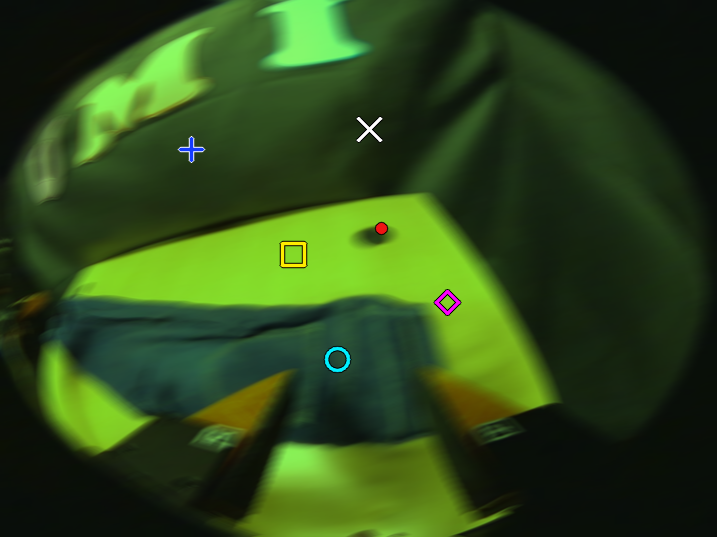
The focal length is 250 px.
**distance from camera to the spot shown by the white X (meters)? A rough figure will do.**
0.40 meters.

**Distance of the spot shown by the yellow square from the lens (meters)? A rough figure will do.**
0.38 meters.

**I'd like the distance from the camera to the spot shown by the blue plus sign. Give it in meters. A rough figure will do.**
0.32 meters.

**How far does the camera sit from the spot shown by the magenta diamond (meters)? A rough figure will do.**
0.29 meters.

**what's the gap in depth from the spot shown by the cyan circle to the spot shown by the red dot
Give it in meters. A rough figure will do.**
0.21 meters.

